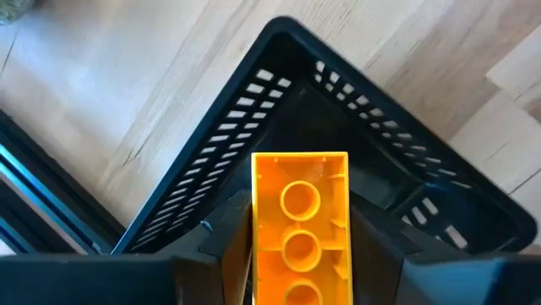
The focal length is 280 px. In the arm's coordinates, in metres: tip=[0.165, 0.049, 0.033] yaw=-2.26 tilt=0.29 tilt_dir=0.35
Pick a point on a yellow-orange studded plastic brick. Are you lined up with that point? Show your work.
Yellow-orange studded plastic brick: pixel (299, 179)
Spot straight below the gripper: (297, 203)
Gap right in the image ≈ 0.003 m
Gap up in the image ≈ 0.013 m
Image right, in the arm's axes = (cos(yaw), sin(yaw)) = (cos(-2.26), sin(-2.26)) = (-0.636, -0.772)
Image up, in the arm's axes = (-sin(yaw), cos(yaw)) = (0.772, -0.636)
Move = gap right × image right + gap up × image up = 0.003 × (-0.636, -0.772) + 0.013 × (0.772, -0.636) = (0.008, -0.011) m
New position = tip + move = (0.165, 0.049) + (0.008, -0.011) = (0.173, 0.038) m
Length of the move = √(0.008² + (-0.011)²) = 0.014 m
Lined up (within 0.02 m)? 0.014 < 0.02, so yes
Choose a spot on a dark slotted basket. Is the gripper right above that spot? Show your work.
Dark slotted basket: pixel (297, 104)
Spot straight below the gripper: (297, 203)
Gap right in the image ≈ -0.008 m
Gap up in the image ≈ 0.038 m
Image right, in the arm's axes = (cos(yaw), sin(yaw)) = (cos(-2.26), sin(-2.26)) = (-0.636, -0.772)
Image up, in the arm's axes = (-sin(yaw), cos(yaw)) = (0.772, -0.636)
Move = gap right × image right + gap up × image up = -0.008 × (-0.636, -0.772) + 0.038 × (0.772, -0.636) = (0.034, -0.018) m
New position = tip + move = (0.165, 0.049) + (0.034, -0.018) = (0.199, 0.031) m
Length of the move = √(0.034² + (-0.018)²) = 0.038 m
Lined up (within 0.02 m)? 0.038 ≥ 0.02, so no
